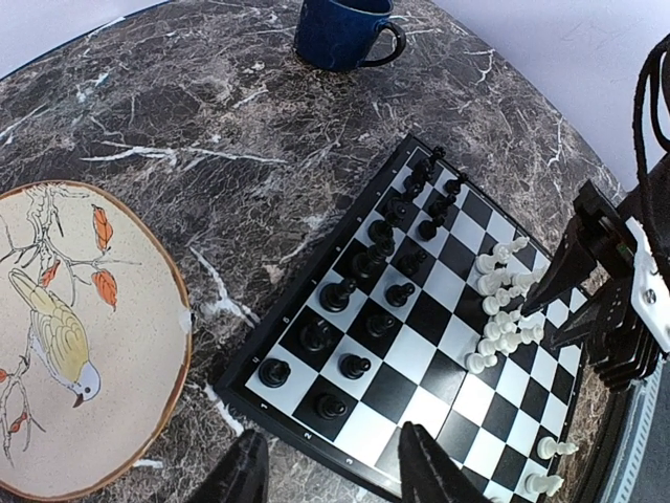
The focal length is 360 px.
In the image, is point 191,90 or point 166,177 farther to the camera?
point 191,90

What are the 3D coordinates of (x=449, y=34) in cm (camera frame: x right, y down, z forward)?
(20.7, -36.5, 50.0)

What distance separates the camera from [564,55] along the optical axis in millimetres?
481

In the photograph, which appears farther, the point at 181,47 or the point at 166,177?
the point at 181,47

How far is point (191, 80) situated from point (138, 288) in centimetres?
20.9

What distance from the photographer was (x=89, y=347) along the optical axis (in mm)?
181

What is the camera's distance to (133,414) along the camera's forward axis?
0.557 ft

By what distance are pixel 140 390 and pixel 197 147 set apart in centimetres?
18.9

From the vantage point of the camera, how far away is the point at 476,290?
0.276 meters

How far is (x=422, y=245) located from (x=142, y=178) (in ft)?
0.732

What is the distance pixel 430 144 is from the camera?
1.166 feet

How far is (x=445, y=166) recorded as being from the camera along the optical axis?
324 mm

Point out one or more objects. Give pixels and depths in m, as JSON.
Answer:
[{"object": "painted bird", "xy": [63, 342], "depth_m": 0.176}, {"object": "dark blue mug", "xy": [340, 31], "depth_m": 0.305}]

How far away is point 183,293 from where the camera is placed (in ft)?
0.653

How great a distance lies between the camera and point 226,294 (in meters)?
0.233

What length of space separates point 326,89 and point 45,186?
0.273 meters

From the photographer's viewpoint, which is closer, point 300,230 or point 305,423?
point 305,423

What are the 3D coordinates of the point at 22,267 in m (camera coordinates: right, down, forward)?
(-0.205, 0.010, 0.182)
